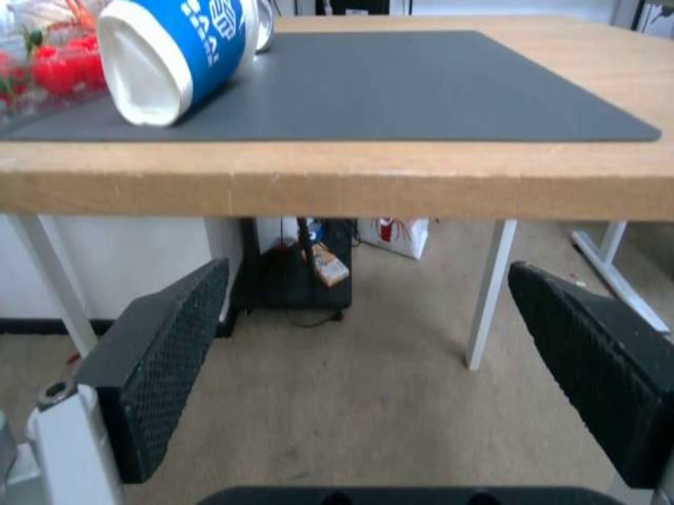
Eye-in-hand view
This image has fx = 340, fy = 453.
Of the spot at pixel (x=536, y=102) and the spot at pixel (x=470, y=348), which has the smaller depth?
=> The spot at pixel (x=536, y=102)
How far from the camera would you say the spot at pixel (x=157, y=196) is in m?
=> 0.186 metres
Distance between the spot at pixel (x=385, y=140) and the spot at pixel (x=536, y=102) please
(in m)
=> 0.137 metres
closest to cam between the spot at pixel (x=347, y=463) and the spot at pixel (x=385, y=140)?
=> The spot at pixel (x=385, y=140)
Compared with the spot at pixel (x=455, y=176), is the spot at pixel (x=518, y=465) closer to the camera? (Y/N)
=> N
Give the 3D distance separating the spot at pixel (x=347, y=463) and the spot at pixel (x=518, y=465). (in m)
=> 0.413 metres
What's the spatial distance between the spot at pixel (x=455, y=176) and the spot at pixel (x=157, y=196) in m?
=> 0.160 metres
